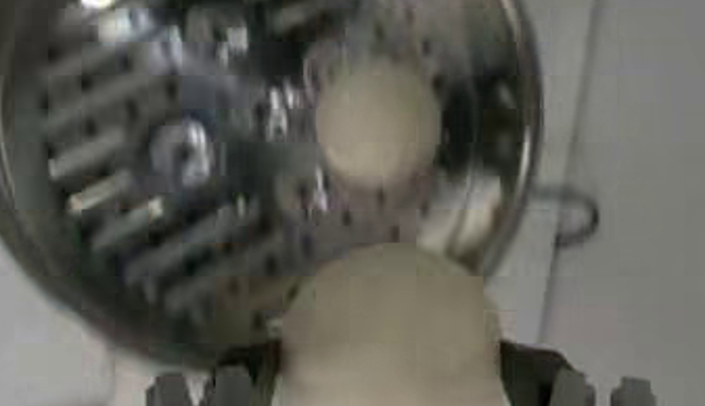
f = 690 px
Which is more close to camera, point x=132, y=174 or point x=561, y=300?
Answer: point x=132, y=174
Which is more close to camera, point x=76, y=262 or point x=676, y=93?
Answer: point x=76, y=262
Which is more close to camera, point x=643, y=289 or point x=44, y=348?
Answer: point x=44, y=348
